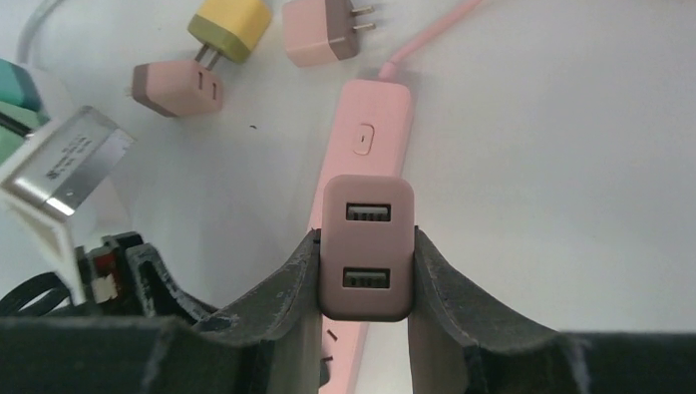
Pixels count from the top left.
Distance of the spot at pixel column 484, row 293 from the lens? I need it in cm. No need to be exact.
9
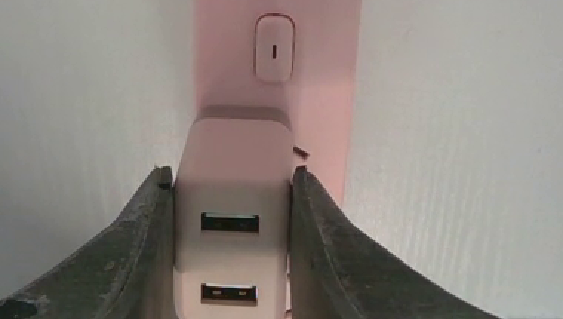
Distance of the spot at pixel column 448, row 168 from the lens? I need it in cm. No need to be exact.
22
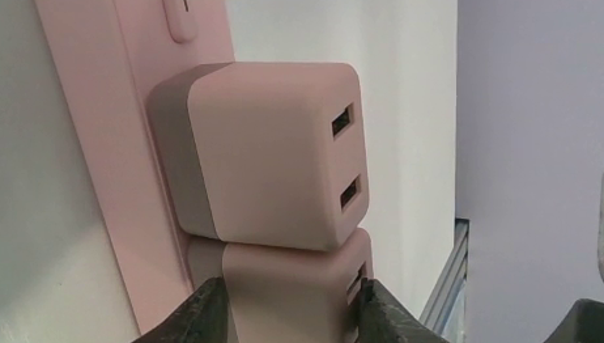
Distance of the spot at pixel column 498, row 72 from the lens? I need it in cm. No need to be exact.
60
